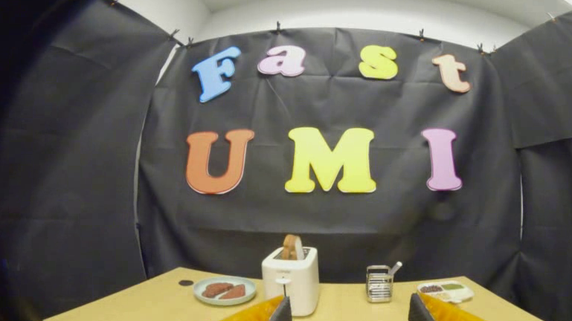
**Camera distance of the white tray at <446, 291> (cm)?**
48.3 centimetres

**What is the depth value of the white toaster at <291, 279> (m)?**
0.495 metres

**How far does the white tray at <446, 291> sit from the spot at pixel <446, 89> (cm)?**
99.1 centimetres

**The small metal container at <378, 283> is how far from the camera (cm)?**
54.5 centimetres

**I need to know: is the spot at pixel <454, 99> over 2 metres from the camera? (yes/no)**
No

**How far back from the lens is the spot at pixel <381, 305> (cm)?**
48.3 centimetres

